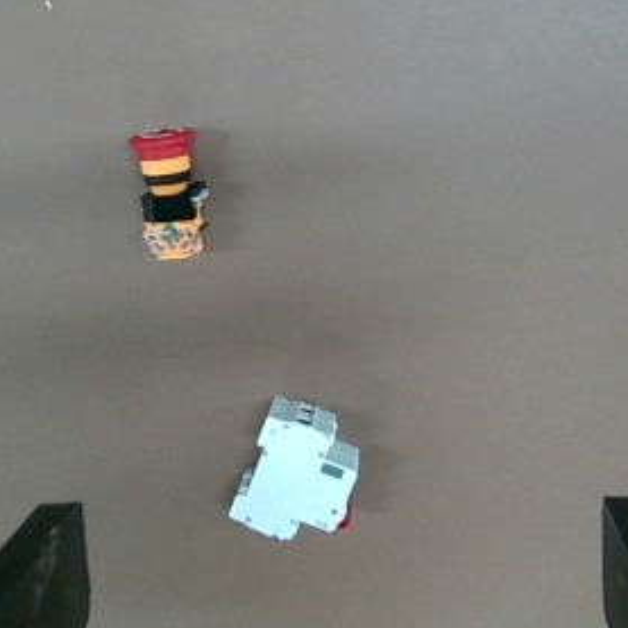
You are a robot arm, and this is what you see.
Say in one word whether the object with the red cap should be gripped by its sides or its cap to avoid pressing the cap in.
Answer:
Sides
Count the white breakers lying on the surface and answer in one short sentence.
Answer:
There is one white breaker.
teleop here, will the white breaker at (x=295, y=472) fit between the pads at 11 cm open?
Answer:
Yes.
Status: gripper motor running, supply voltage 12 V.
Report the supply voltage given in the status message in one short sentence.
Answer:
The supply voltage is 12 V.
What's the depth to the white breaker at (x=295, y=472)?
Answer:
About 54.6 cm from the camera.
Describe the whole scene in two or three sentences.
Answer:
Two small electrical-looking parts lie apart on a plain grey-brown surface. One has a red cap with a yellow and black body, and the other is a white, stepped block that looks like a circuit breaker. Dark gripper fingers show at the lower left and right edges.
